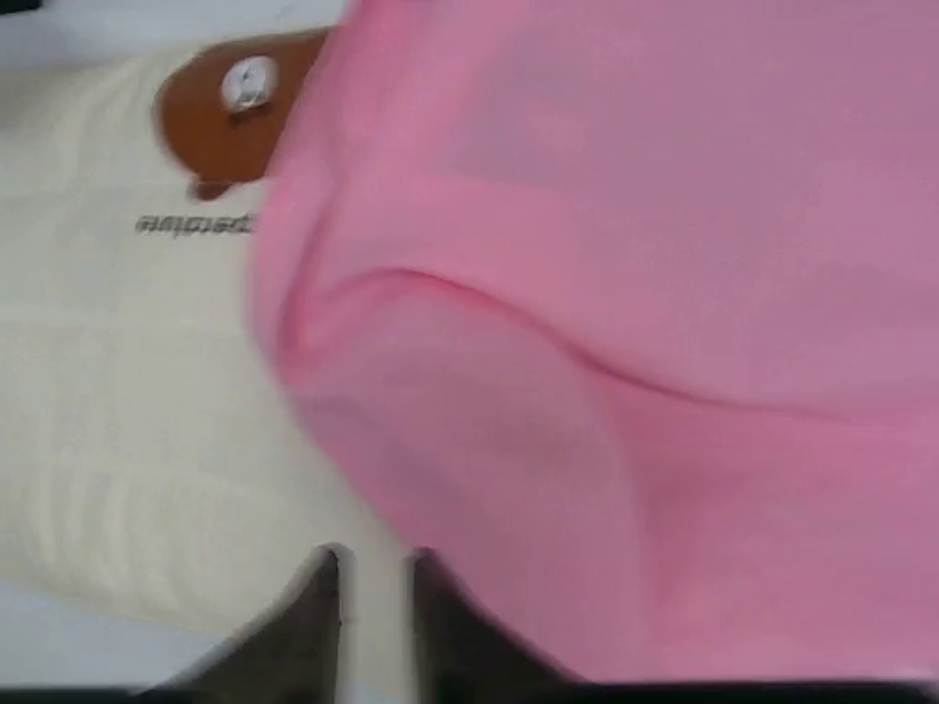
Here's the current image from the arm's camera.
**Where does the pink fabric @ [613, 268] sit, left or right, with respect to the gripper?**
right

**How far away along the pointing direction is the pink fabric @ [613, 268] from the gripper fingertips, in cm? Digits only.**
14.3

